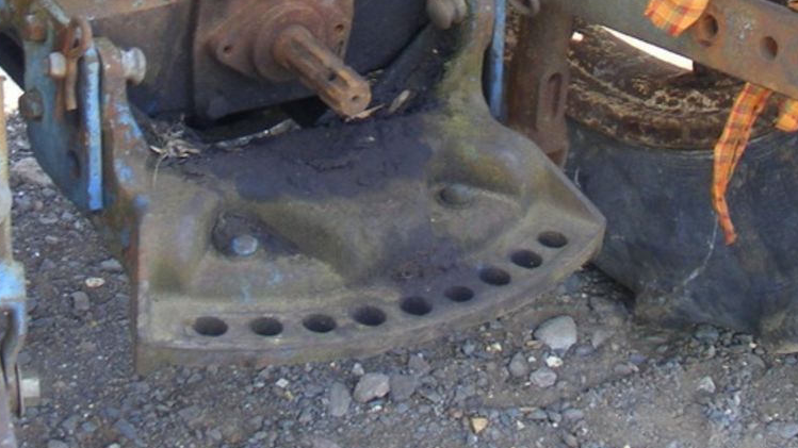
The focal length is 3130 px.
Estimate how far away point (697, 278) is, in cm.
328.6
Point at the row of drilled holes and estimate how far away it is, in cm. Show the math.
Position in the image: (403, 304)
Opposite edges: (191, 329), (563, 244)
Span in the image = sqrt((563 - 191)**2 + (329 - 244)**2) = 382 px
Actual span ~ 34.2 cm
Depth = focal length * actual span / span in the image = 3130 * 34.2 / 382 = 280.2 cm
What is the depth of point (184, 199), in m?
2.816
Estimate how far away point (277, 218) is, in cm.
284.8
